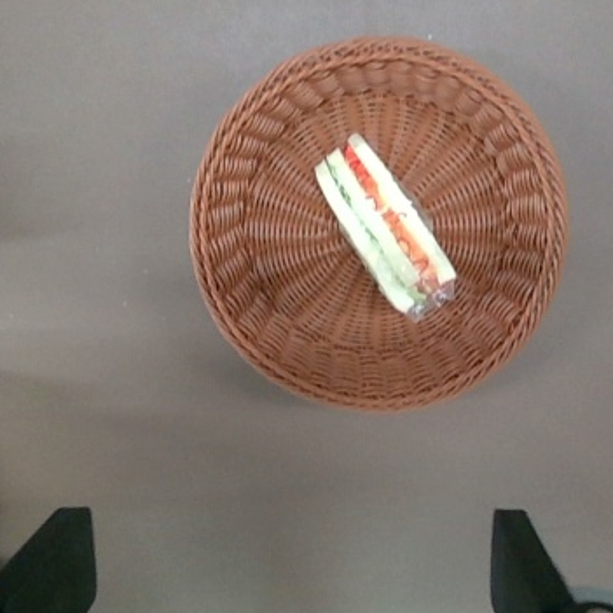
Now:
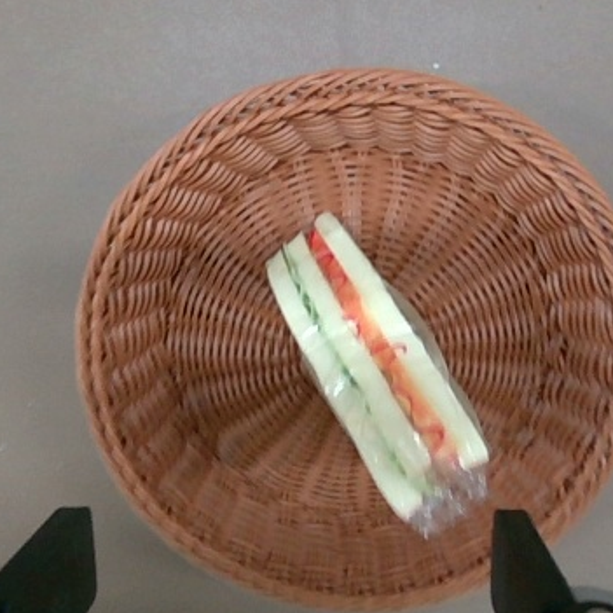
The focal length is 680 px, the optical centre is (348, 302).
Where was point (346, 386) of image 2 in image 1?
[367, 239]
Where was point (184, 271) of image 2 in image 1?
[257, 175]
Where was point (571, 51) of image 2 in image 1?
[522, 27]
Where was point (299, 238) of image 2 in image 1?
[336, 151]
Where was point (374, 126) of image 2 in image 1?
[387, 76]
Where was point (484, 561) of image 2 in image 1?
[458, 376]
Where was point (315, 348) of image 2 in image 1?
[347, 218]
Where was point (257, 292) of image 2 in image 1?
[307, 189]
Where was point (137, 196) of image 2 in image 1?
[234, 119]
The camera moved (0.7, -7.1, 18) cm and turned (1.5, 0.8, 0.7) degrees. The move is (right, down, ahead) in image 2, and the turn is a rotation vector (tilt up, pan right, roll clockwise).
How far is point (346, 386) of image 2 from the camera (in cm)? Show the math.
In image 1: (367, 239)
Lens distortion: small
Corrected for the turn = (367, 239) rotated by (-1.5, -0.8, -0.7) degrees = (357, 257)
Parallax in y = 257 − 386 = -129 px
Pixels from centre = 257 − 302 = -45 px
Depth = (focal length × move down − pixels from centre × move ahead) / parallax = (680 × (-7.1) − (-45) × 18) / (-129) = (-4828 − (-810)) / (-129) = -4018 / (-129) = 31.1 cm
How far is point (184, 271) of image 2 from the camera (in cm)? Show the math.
In image 1: (257, 175)
Lens distortion: small
Corrected for the turn = (257, 175) rotated by (-1.5, -0.8, -0.7) degrees = (246, 194)
Parallax in y = 194 − 271 = -77 px
Pixels from centre = 194 − 302 = -108 px
Depth = (focal length × move down − pixels from centre × move ahead) / parallax = (680 × (-7.1) − (-108) × 18) / (-77) = (-4828 − (-1944)) / (-77) = -2884 / (-77) = 37.5 cm
